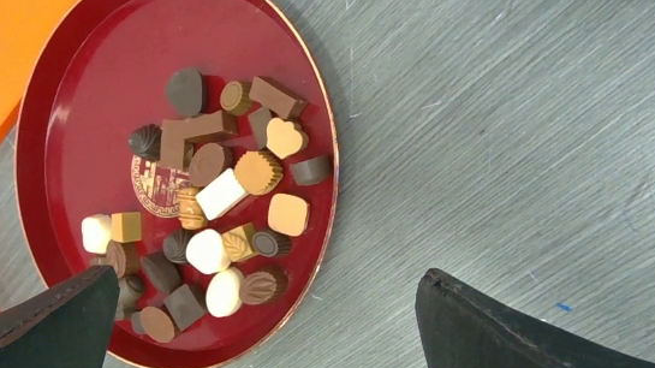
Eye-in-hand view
Which side edge, left or right, could the gold emblem reach with the shorter sideways trip? Answer: left
Dragging the gold emblem to the right in the image: away from the centre or toward the centre? Answer: toward the centre
